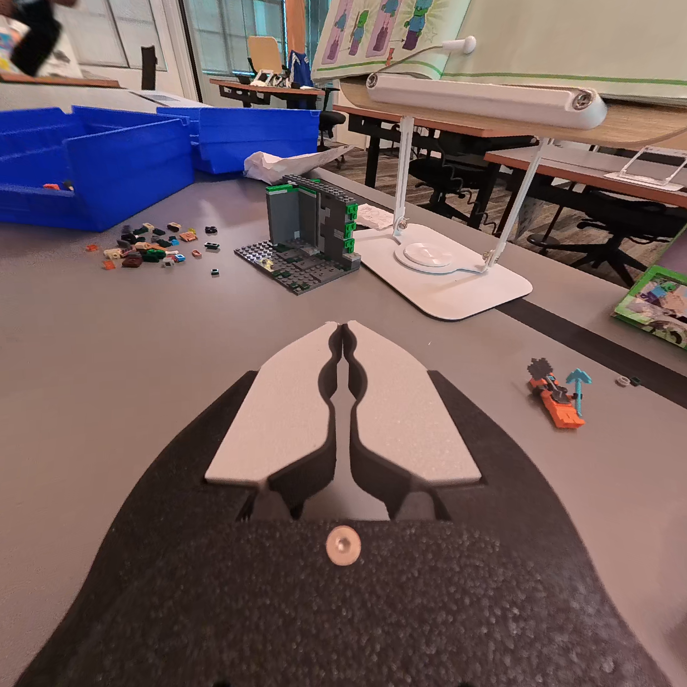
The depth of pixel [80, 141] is 32 cm.
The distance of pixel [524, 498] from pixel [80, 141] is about 49 cm.
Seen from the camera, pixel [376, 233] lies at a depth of 43 cm.
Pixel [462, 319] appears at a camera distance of 29 cm.
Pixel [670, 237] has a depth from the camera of 113 cm.
